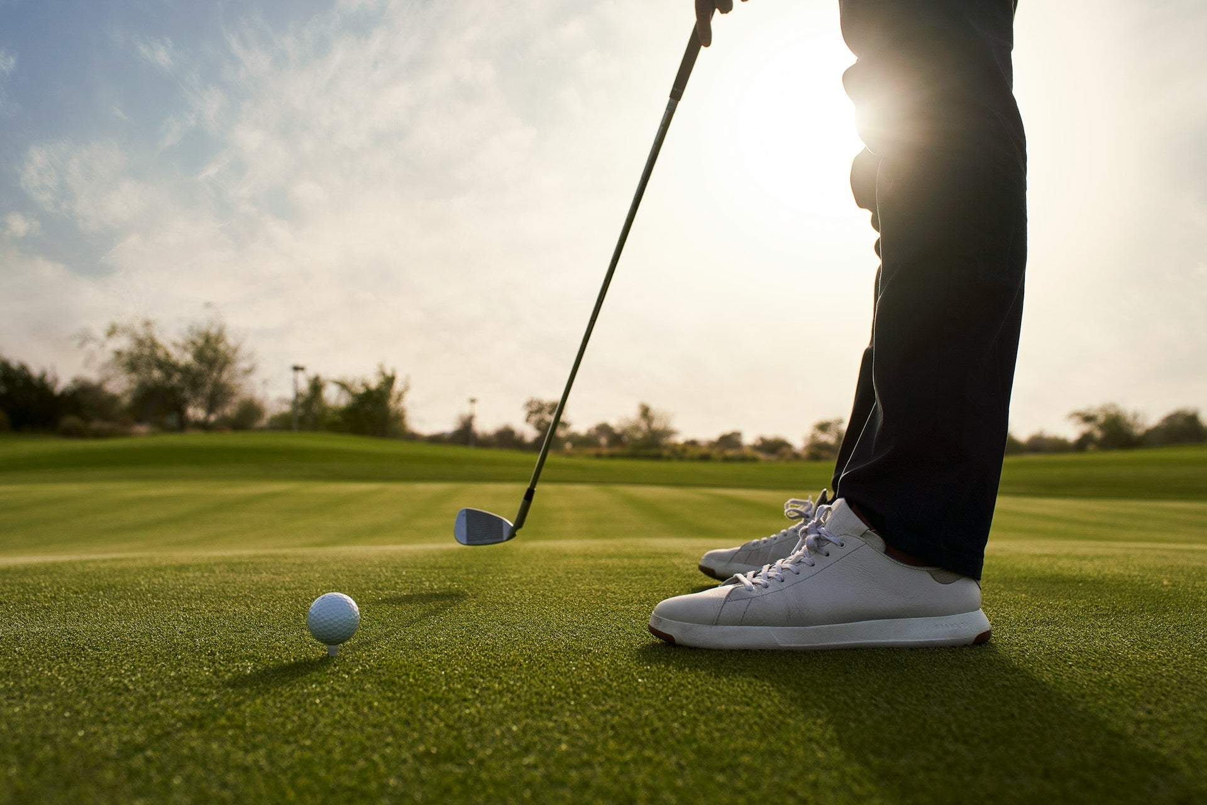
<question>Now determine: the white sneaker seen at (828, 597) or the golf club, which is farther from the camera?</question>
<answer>golf club</answer>
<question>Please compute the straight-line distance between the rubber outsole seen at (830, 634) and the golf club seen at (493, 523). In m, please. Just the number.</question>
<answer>0.626</answer>
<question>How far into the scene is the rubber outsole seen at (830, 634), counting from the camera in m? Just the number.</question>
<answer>0.569</answer>
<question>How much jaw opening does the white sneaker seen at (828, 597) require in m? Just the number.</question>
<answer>0.111</answer>
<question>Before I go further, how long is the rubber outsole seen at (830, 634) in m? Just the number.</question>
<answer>0.260</answer>
